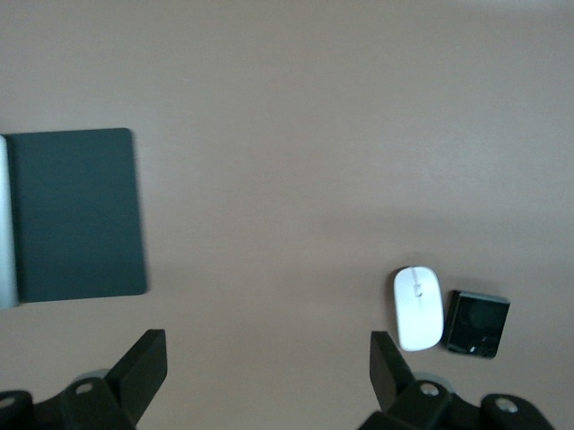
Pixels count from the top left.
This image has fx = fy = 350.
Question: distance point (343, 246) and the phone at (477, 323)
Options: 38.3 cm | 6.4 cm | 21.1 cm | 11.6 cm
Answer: 21.1 cm

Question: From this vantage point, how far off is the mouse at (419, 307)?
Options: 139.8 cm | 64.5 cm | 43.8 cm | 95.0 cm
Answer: 43.8 cm

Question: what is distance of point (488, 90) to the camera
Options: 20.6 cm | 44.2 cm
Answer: 44.2 cm

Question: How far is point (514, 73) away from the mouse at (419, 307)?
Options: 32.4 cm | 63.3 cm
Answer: 32.4 cm

